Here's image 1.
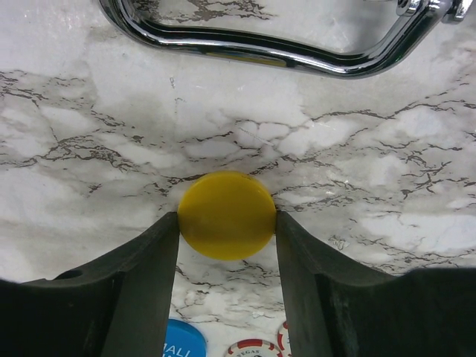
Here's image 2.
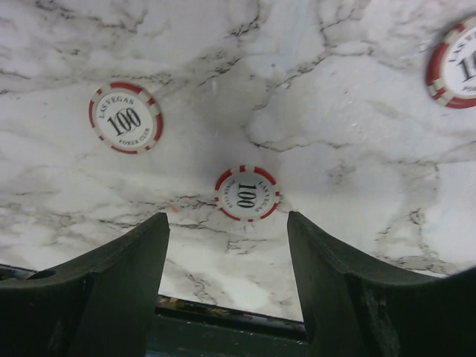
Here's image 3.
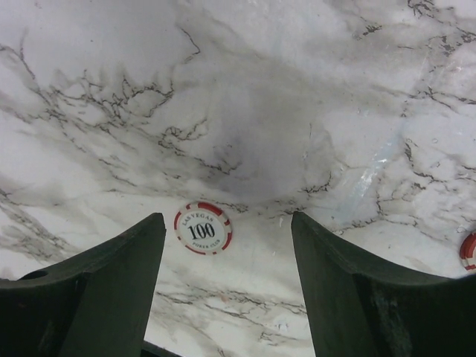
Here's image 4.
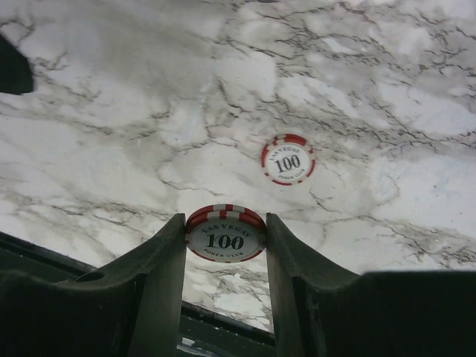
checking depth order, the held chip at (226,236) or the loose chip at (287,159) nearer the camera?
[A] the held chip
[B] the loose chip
[A] the held chip

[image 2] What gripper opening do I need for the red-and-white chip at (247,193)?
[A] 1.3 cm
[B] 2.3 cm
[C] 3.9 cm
[C] 3.9 cm

